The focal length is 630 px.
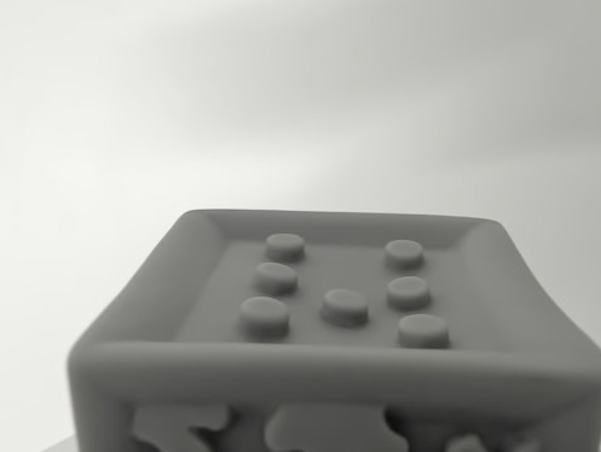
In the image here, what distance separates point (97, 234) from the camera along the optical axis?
0.879ft

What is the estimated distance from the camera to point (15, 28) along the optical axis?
0.808 feet

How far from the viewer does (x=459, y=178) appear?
25.0 centimetres

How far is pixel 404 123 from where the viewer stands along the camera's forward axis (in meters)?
0.246

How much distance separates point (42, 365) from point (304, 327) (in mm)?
243

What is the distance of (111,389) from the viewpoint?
0.232 feet

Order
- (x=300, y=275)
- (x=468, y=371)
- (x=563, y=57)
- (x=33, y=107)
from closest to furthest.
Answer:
1. (x=468, y=371)
2. (x=300, y=275)
3. (x=563, y=57)
4. (x=33, y=107)

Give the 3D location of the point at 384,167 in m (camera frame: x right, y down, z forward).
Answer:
(0.033, -0.023, 0.251)

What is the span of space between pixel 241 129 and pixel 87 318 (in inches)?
4.21

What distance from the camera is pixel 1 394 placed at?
29.3 centimetres

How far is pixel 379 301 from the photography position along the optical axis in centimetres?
8.5

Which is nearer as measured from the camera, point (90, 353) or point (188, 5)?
point (90, 353)

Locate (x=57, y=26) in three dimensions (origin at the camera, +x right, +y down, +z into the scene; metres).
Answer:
(-0.090, -0.074, 0.245)

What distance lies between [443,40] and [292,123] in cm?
6.5

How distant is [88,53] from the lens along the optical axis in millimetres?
247

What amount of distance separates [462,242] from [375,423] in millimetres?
41

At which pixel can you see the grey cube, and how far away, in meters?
[339, 386], 0.070 meters

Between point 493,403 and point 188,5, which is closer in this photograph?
point 493,403
